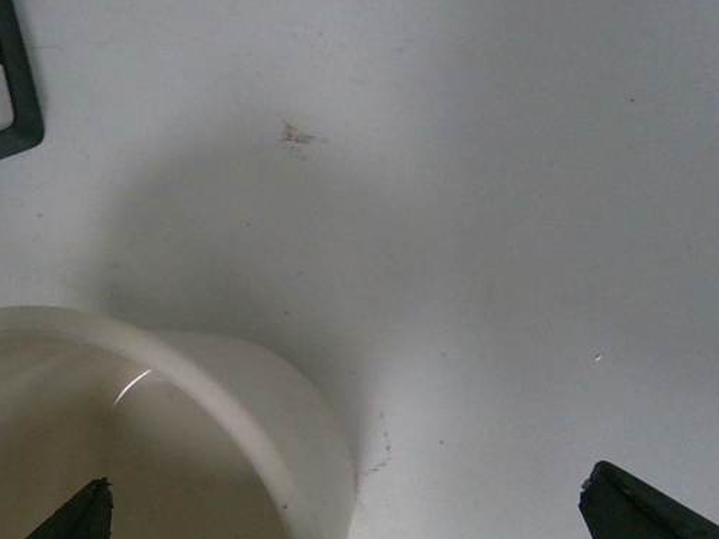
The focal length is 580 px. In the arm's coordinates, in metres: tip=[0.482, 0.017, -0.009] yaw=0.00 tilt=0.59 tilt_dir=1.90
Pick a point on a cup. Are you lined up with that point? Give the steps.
Cup: at (248, 419)
Going straight down, the gripper lands at: (321, 482)
Gap right in the image: about -0.008 m
Gap up in the image: about 0.013 m
Image right, in the arm's axes = (cos(yaw), sin(yaw)) = (cos(0.00), sin(0.00)) = (1.000, 0.000)
Image up, in the arm's axes = (-sin(yaw), cos(yaw)) = (0.000, 1.000)
Move = gap right * image right + gap up * image up = -0.008 * (1.000, 0.000) + 0.013 * (0.000, 1.000) = (-0.008, 0.013) m
Target = tip + move = (0.482, 0.017) + (-0.008, 0.013) = (0.474, 0.030) m
Length of the move = sqrt((-0.008)^2 + 0.013^2) = 0.015 m
Lined up (within 0.02 m)? 0.015 < 0.02, so yes
